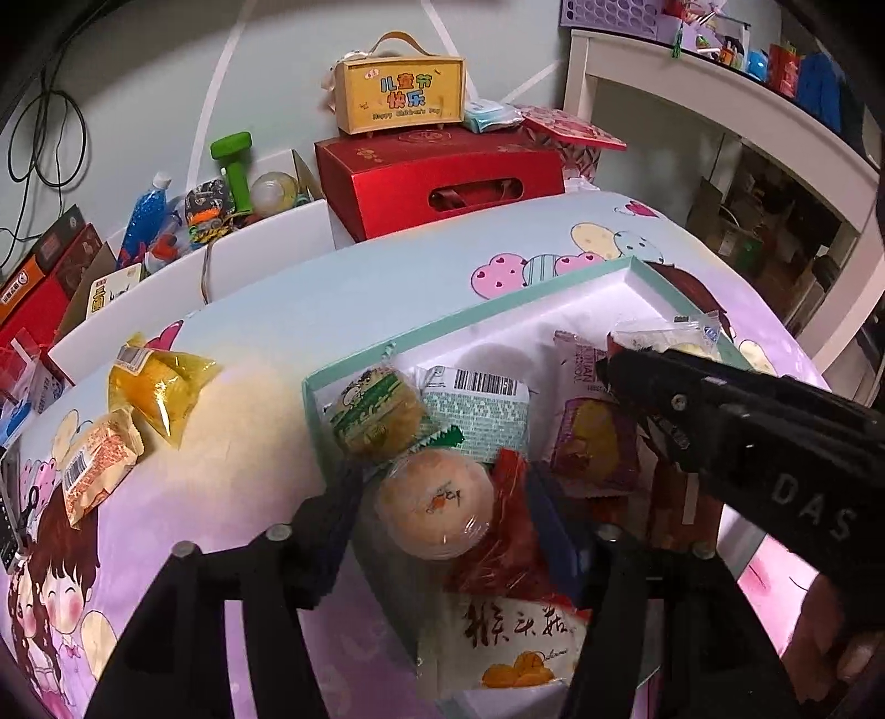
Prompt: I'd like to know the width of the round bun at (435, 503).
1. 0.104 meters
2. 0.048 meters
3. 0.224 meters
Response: 2. 0.048 meters

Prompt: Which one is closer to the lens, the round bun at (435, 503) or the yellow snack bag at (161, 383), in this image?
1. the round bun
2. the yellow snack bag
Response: 1. the round bun

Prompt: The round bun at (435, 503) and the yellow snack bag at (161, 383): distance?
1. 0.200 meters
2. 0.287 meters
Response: 1. 0.200 meters

